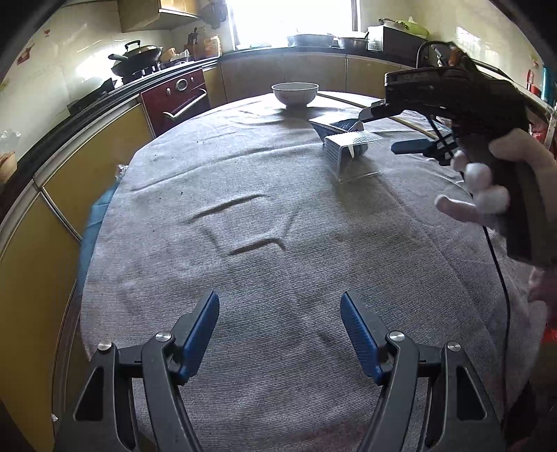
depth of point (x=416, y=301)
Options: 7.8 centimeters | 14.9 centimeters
14.9 centimeters
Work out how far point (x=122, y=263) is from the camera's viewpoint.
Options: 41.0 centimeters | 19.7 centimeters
19.7 centimeters
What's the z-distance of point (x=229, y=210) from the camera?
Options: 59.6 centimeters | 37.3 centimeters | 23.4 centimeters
23.4 centimeters
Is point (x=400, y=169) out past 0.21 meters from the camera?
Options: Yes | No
Yes
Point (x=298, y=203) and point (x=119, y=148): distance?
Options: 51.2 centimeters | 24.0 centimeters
51.2 centimeters
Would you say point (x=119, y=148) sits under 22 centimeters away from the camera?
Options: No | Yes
No
